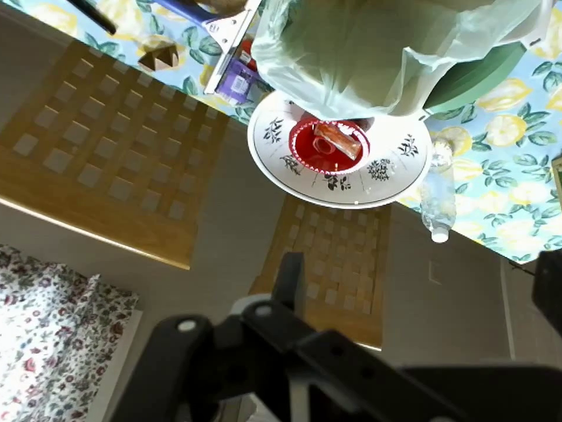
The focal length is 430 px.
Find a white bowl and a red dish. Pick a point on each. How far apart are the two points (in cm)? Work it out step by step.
White bowl: at (266, 149), depth: about 81.1 cm
Red dish: at (318, 155), depth: about 84.1 cm
Difference across the image: about 9.8 cm
Depth difference = 84.1 - 81.1 = 3.0 cm
Straight-line distance = sqrt(difference across the image^2 + depth difference^2) = sqrt(9.8^2 + 3.0^2) = 10.2 cm
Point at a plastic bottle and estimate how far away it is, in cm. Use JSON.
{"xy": [438, 193], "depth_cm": 82.6}
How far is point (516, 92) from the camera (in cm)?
71.7
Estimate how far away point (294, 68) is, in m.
0.45
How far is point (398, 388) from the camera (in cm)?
7.8
